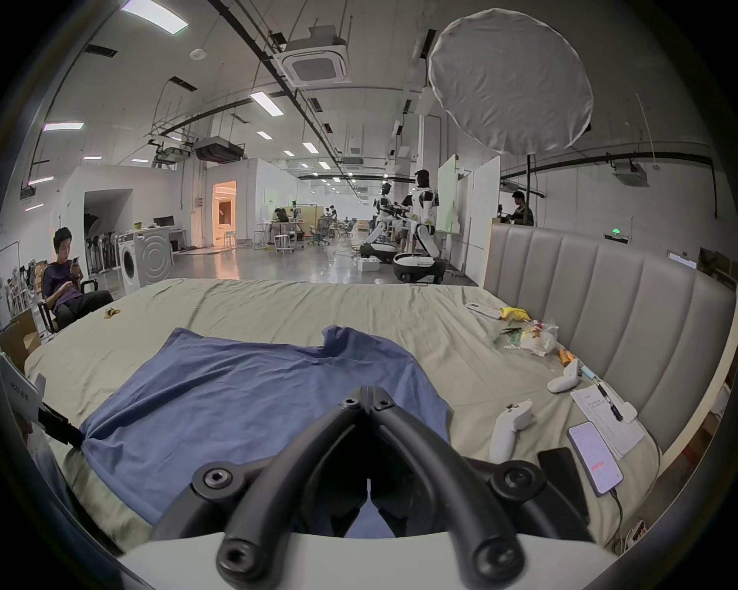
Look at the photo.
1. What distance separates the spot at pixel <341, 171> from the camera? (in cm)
673.4cm.
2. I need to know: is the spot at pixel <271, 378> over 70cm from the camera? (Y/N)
N.
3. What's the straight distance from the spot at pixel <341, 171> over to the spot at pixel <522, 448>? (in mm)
8013mm.
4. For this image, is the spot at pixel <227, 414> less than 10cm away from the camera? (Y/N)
N.
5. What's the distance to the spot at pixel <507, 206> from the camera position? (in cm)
596.7cm.
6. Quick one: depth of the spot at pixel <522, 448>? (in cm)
23.4cm.
